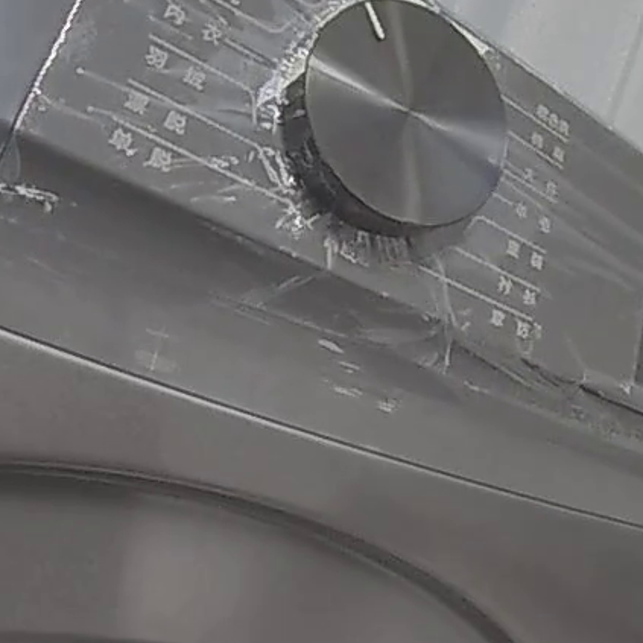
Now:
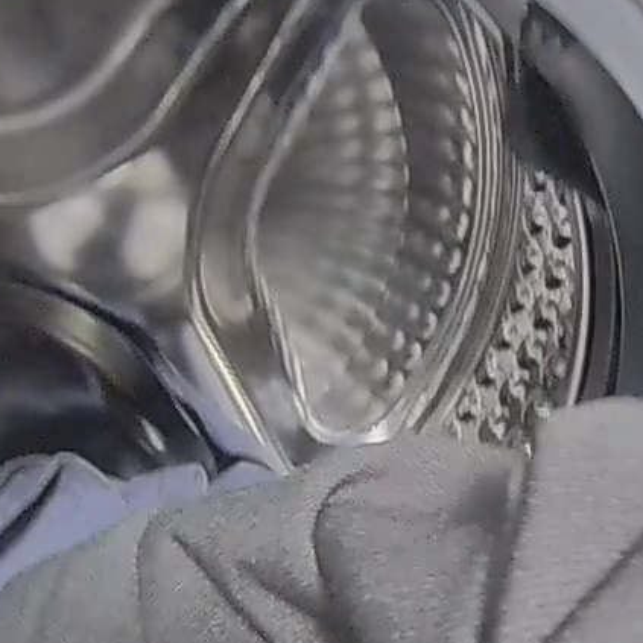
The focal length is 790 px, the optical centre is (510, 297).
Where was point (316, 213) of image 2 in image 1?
out of view
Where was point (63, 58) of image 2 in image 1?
out of view
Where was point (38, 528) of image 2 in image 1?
out of view
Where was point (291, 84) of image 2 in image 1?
hidden
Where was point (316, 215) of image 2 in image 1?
out of view
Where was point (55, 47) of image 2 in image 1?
out of view
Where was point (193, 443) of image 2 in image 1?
out of view
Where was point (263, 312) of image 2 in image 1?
out of view
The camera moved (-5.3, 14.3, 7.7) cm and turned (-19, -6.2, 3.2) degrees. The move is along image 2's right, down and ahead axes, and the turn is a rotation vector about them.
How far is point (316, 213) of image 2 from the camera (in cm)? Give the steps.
Match in image 1: out of view, so can't triangulate
Estimated depth ~ 47.4 cm
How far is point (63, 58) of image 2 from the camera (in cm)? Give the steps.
Match in image 1: out of view, so can't triangulate
Estimated depth ~ 35.4 cm
